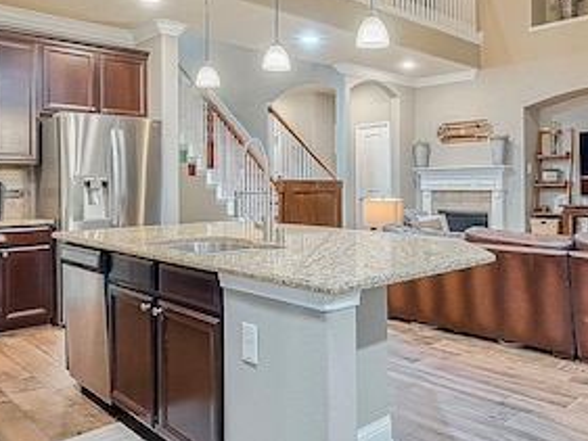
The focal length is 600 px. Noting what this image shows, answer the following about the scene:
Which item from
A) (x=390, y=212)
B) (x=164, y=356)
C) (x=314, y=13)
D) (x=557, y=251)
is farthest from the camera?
(x=390, y=212)

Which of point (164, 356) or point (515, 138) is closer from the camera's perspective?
point (164, 356)

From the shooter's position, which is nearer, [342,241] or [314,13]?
[342,241]

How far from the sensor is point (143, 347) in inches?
116

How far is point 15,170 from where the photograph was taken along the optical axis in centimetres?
545

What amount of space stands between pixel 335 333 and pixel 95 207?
381 cm

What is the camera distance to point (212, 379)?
7.97 feet

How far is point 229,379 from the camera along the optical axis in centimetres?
234

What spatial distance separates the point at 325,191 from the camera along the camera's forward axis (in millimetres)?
7555

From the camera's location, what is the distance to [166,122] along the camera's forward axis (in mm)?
5712

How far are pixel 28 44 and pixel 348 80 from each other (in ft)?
13.0

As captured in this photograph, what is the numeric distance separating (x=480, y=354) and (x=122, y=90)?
3.92 metres

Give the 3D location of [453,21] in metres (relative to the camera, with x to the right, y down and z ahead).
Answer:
(2.10, -2.62, 7.43)

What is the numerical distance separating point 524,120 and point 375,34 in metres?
5.27

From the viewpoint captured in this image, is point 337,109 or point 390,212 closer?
point 390,212

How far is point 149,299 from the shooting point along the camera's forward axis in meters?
2.83

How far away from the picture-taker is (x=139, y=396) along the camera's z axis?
3017mm

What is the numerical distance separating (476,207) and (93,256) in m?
6.13

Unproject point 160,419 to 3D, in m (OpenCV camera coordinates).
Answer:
(-0.58, 0.85, 2.85)

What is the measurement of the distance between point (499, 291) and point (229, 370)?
8.28 feet

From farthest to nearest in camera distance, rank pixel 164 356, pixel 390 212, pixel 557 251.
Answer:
1. pixel 390 212
2. pixel 557 251
3. pixel 164 356

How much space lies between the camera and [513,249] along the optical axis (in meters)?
4.04

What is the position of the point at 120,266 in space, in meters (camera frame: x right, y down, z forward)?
(-0.86, 0.21, 3.11)
